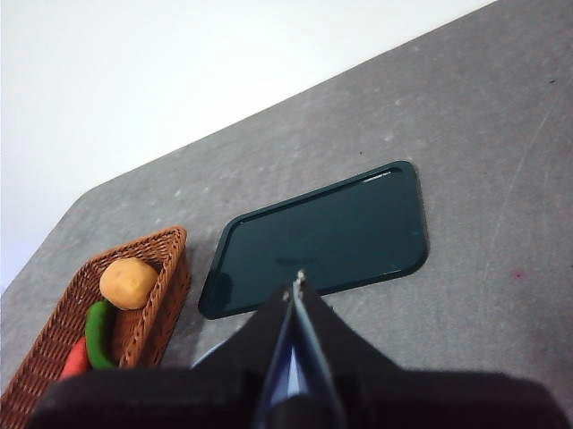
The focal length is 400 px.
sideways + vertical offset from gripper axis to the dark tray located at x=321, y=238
right: 3.1 centimeters and down: 11.6 centimeters
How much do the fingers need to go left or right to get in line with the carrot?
left: 25.0 centimeters
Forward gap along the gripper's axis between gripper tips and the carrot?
27.2 centimeters
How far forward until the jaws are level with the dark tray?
30.2 centimeters
